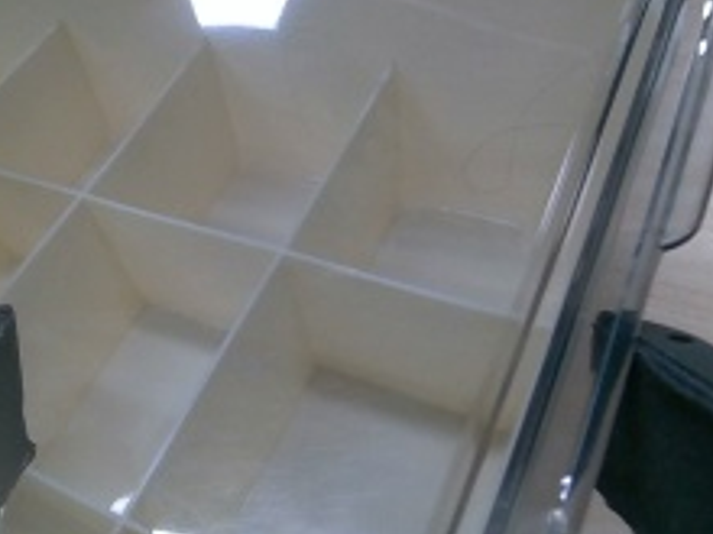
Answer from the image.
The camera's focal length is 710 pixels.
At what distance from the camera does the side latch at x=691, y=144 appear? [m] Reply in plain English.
0.12 m, roughly.
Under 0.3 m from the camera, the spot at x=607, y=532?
Yes
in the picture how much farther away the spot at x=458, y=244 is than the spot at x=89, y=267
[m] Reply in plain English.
Just about 0.03 m.
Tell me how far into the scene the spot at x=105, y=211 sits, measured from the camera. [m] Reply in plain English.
The camera is 0.17 m from the spot at x=105, y=211.
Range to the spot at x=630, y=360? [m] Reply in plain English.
It's roughly 0.08 m from the lens.
